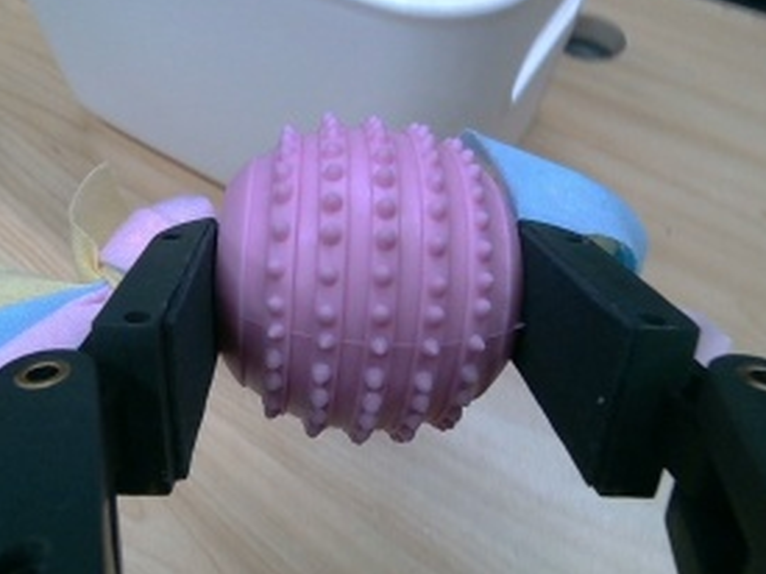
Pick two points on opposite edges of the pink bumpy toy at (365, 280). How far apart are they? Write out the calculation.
True size ≈ 4.6 cm
Opposite edges: (221, 280), (519, 280)
Size in pixels = 519 − 221 = 298 px
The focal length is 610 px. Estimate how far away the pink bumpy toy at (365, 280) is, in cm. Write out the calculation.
Distance from the camera = focal length × true size ÷ size in pixels = 610 × 4.6 ÷ 298 = 9.4 cm
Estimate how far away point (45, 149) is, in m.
0.35
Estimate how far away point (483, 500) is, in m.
0.23
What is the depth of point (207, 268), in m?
0.09
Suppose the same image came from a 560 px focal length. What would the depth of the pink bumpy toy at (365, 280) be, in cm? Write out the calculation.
Distance from the camera = focal length × true size ÷ size in pixels = 560 × 4.6 ÷ 298 = 8.6 cm
